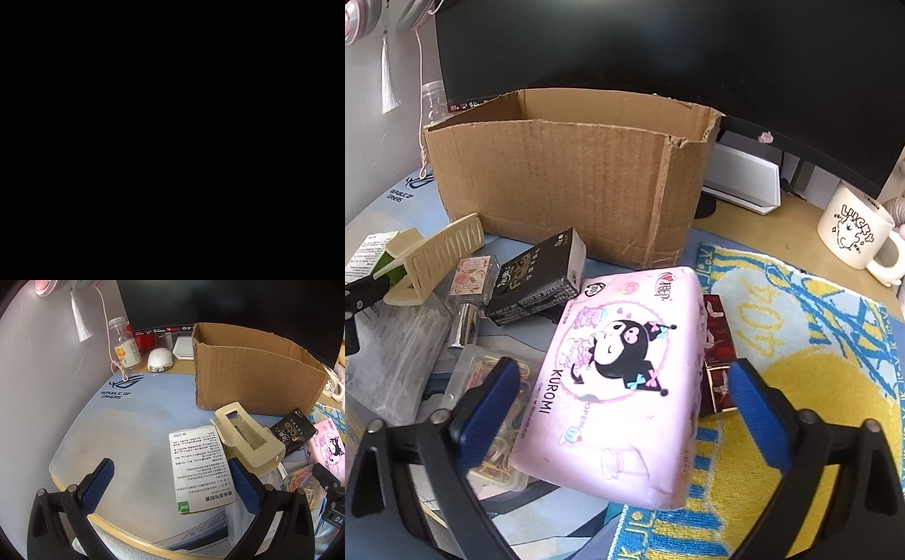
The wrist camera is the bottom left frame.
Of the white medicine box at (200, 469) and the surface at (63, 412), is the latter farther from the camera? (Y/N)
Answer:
Y.
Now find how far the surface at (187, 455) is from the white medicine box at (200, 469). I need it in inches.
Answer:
Estimated: 0.7 in.
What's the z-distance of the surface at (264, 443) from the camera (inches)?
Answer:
3.9 in from the camera.
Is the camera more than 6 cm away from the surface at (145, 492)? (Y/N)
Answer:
Y.
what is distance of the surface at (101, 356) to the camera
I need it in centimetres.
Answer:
Roughly 31.3 cm.
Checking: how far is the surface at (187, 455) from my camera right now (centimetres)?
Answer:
10.9 cm or so.
